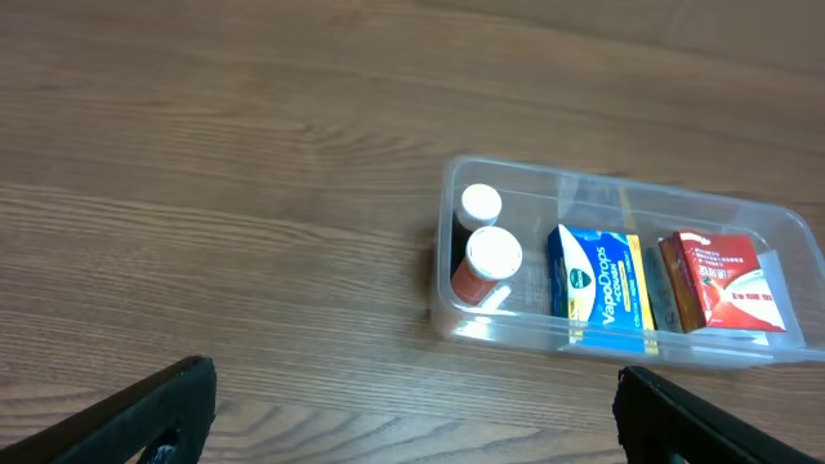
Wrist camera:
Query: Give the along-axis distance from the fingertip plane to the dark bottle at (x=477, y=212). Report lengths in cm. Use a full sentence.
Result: Measured along the approach axis, the fingertips are short of the dark bottle at (x=477, y=212) by 19.8 cm.
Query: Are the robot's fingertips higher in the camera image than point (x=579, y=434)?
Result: Yes.
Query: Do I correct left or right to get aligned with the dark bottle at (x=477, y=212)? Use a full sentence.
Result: Relative to my fingers, the dark bottle at (x=477, y=212) is on my right.
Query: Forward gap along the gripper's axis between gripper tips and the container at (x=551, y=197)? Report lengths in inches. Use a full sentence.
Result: For the fingertips to be even with the container at (x=551, y=197), the arm must advance 10.7 in.
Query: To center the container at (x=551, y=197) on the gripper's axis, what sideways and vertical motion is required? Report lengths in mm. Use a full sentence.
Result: In the tool frame, pointing the fingers straight at the container at (x=551, y=197) calls for a shift of 120 mm to the right and 61 mm down.
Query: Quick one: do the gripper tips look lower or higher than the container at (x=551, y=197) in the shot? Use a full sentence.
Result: The gripper tips are lower in the shot.
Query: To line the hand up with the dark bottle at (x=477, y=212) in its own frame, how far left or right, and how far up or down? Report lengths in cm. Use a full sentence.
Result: In the gripper's frame, pointing the fingers straight at the dark bottle at (x=477, y=212) calls for a shift of 4.5 cm to the right and 4.3 cm down.
